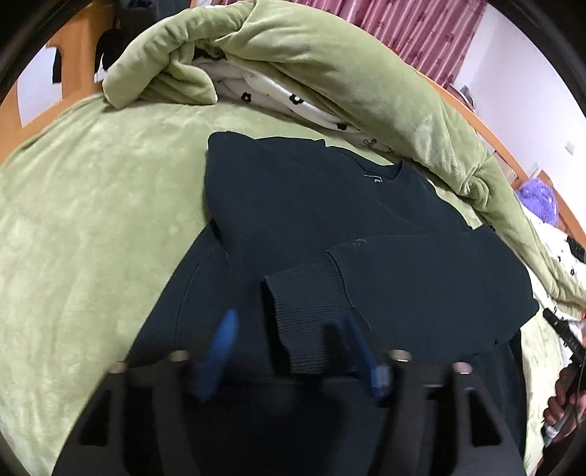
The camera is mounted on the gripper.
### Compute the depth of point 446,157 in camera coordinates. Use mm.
The depth is 376 millimetres.

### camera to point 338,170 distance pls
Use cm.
I'd estimate 28.8 centimetres.

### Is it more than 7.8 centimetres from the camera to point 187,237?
Yes.

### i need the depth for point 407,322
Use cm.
Estimated at 16.6 centimetres.

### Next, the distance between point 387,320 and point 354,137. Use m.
It's about 0.386 metres.

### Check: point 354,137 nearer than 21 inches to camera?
Yes.

